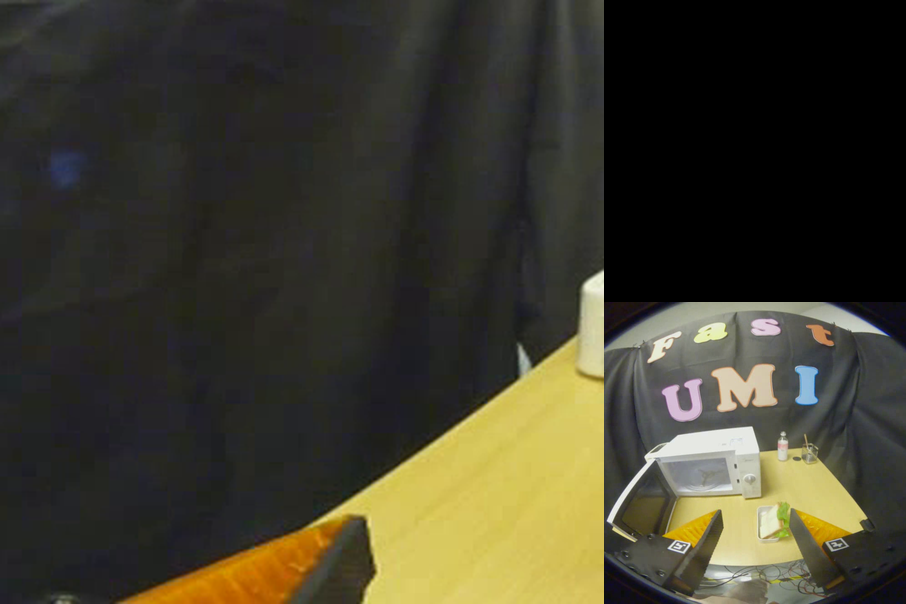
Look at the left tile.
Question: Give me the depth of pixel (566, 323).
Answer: Approximately 0.924 m.

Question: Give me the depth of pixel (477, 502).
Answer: Approximately 0.504 m.

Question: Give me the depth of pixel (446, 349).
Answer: Approximately 0.938 m.

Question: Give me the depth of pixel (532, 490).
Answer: Approximately 0.506 m.

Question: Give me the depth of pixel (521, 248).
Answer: Approximately 0.977 m.

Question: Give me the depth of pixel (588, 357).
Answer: Approximately 0.692 m.

